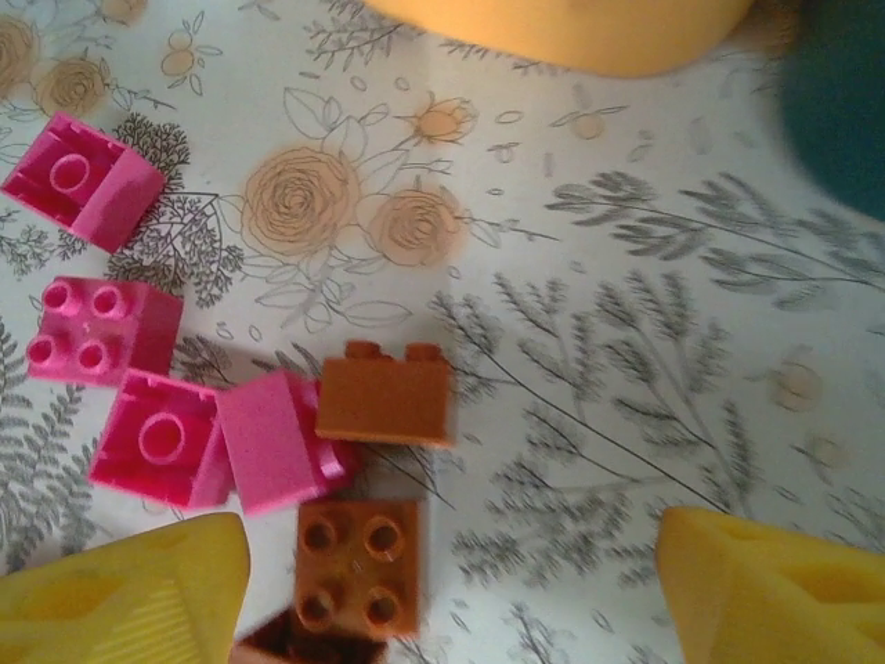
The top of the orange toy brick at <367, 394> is 0.03 meters above the tabletop.
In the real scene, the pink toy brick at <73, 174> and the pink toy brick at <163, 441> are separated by 0.09 meters, point to point.
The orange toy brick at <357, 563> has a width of 0.03 meters.
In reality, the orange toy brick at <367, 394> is 0.02 meters wide.
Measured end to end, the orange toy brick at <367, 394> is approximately 0.03 meters.
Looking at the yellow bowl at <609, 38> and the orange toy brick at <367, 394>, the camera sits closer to the orange toy brick.
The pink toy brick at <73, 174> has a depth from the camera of 0.17 meters.
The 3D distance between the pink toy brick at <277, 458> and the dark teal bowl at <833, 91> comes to 0.16 meters.
